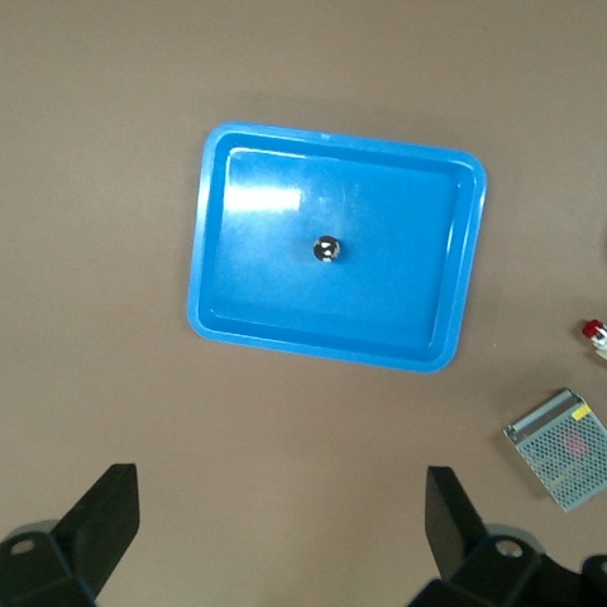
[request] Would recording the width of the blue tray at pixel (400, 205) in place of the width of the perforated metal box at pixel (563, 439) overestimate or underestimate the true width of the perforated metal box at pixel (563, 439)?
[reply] overestimate
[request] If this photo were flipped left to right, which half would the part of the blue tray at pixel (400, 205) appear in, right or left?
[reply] left
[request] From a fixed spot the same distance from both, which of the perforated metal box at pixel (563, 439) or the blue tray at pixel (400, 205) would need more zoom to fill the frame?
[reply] the perforated metal box
